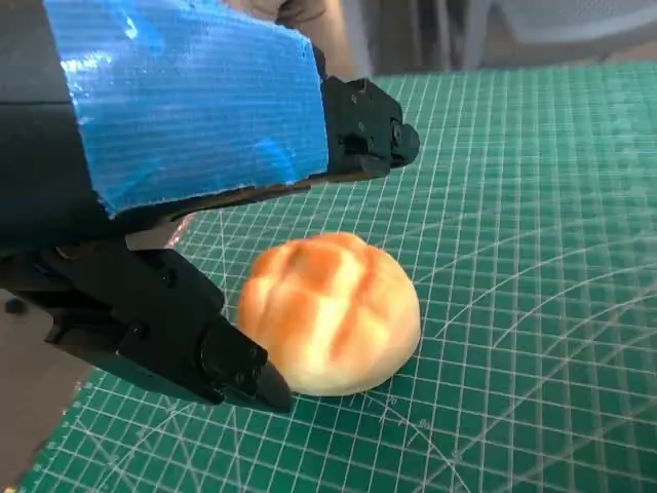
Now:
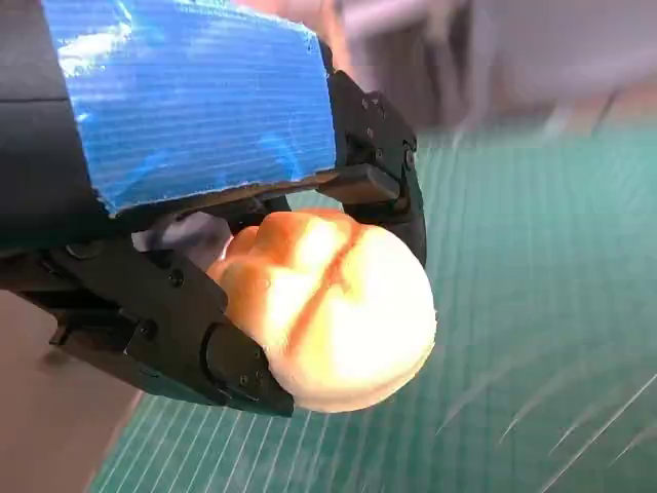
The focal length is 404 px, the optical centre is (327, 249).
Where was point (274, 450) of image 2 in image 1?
hidden
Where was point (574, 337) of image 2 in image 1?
[577, 259]
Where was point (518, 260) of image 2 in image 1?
[525, 187]
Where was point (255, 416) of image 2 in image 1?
hidden
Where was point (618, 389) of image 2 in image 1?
[616, 307]
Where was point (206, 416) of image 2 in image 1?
hidden
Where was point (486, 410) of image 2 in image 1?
[487, 324]
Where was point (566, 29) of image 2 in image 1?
out of view
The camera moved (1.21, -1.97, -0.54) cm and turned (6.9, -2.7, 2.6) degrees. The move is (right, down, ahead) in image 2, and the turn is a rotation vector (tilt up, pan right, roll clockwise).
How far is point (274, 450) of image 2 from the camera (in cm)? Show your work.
Same point in image 1: hidden, so can't triangulate
Depth: about 19.2 cm
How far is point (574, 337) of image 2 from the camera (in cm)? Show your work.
Same point in image 1: (577, 259)
Lens distortion: small
With the camera's turn undone = (577, 259) rotated by (-6.9, 2.7, -2.6) degrees = (608, 297)
Shift in y = 297 - 337 = -40 px
Pixels from centre = 297 - 249 = 48 px
Depth = (focal length * move down - pixels from centre * move ahead) / shift = (404 * (-1.97) - 48 * (-0.54)) / (-40) = (-795.88 - (-25.92)) / (-40) = -769.96 / (-40) = 19.2 cm
